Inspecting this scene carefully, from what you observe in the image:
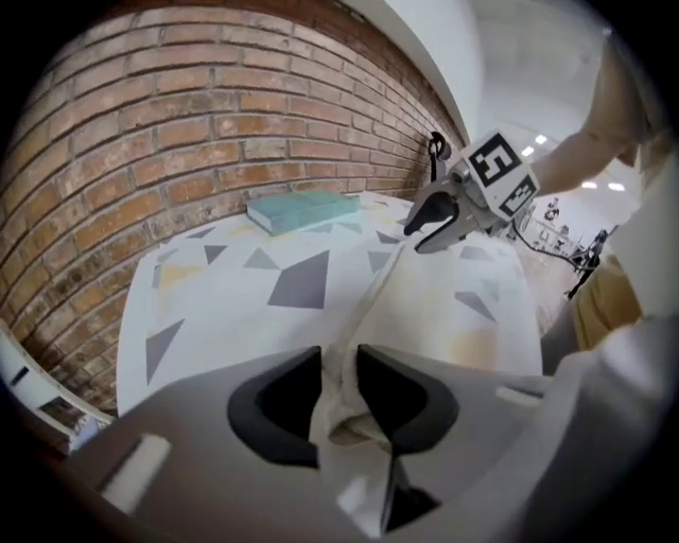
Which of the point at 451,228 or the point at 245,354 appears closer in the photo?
the point at 245,354

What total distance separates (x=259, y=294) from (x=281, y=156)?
0.38m

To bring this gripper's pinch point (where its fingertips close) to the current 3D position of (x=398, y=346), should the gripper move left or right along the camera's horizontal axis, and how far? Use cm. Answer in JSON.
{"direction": "right", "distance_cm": 4.0}

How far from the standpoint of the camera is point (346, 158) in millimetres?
495

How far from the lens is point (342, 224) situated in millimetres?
341

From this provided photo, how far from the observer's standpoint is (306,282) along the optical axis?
0.626ft

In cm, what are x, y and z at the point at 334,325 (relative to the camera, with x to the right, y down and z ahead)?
(-0.6, 5.2, 14.7)

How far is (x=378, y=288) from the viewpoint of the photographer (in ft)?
0.59

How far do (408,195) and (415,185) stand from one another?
106 millimetres

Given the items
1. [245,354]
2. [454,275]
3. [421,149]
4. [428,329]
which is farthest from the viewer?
[421,149]

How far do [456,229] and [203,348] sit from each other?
322 mm

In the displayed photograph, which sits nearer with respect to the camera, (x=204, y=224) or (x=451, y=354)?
(x=451, y=354)

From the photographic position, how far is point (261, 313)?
0.492 feet

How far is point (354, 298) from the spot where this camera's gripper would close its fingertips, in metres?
0.07

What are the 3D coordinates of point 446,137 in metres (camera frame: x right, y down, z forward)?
(0.927, -1.176, 1.011)

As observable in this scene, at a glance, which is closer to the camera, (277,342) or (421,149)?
(277,342)

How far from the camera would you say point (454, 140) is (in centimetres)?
118.8

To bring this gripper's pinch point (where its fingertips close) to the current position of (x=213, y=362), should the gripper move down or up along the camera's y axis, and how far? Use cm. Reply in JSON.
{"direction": "down", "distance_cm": 2.5}

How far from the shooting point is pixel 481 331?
0.456ft

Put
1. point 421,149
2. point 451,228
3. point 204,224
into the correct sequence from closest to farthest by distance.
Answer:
point 451,228, point 204,224, point 421,149

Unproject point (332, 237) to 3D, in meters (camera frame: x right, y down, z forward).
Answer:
(-0.016, -0.061, 0.289)

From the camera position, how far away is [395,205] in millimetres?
513

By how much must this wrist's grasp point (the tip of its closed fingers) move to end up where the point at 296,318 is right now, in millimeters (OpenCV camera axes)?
(-51, -6, 39)

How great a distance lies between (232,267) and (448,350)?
0.911 ft

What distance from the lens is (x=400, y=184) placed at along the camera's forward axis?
0.83 m

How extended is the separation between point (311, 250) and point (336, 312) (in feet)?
0.40

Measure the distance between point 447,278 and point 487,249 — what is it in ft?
0.75
